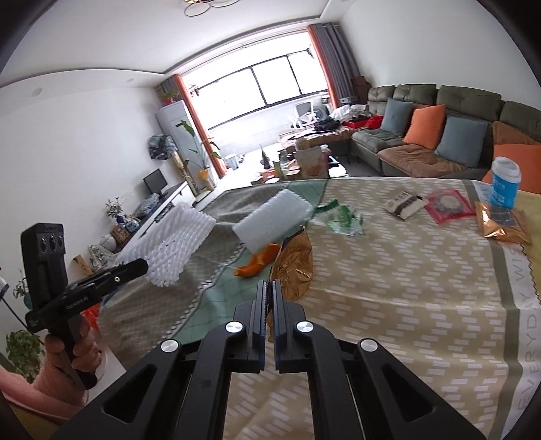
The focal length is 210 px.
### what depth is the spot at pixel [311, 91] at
392.8 centimeters

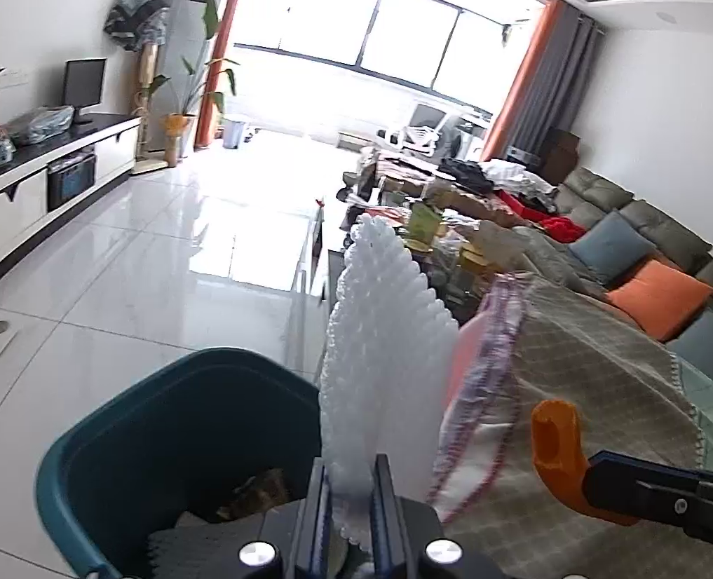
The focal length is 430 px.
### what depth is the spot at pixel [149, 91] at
251.3 centimeters

